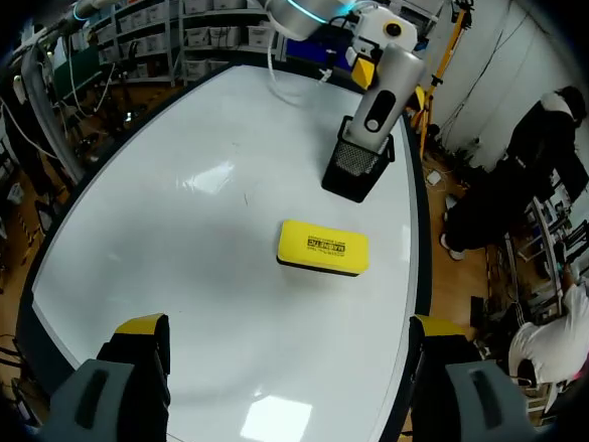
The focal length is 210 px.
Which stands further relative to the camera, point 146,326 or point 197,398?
point 197,398

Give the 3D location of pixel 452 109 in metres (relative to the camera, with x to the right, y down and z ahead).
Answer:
(1.831, -1.303, 1.689)

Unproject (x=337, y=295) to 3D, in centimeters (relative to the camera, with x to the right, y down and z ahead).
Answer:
(5.3, 9.0, 24.3)

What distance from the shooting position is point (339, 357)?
20.2 centimetres

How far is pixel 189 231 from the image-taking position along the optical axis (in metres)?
0.253

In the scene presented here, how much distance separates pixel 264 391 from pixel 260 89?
2.054 feet

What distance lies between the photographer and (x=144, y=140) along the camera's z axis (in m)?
0.331

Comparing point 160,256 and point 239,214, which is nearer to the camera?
point 160,256

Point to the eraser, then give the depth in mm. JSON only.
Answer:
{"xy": [323, 247], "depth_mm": 243}

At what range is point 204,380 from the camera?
16.4cm

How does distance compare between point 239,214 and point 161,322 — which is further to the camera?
point 239,214

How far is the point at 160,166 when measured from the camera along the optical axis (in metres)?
0.301

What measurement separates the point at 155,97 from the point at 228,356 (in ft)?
9.171

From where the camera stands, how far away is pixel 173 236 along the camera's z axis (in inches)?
9.64

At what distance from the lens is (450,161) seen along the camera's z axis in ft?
6.436

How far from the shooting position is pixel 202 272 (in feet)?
0.753

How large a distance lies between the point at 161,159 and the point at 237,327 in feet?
0.990

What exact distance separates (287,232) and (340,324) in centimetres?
12.7
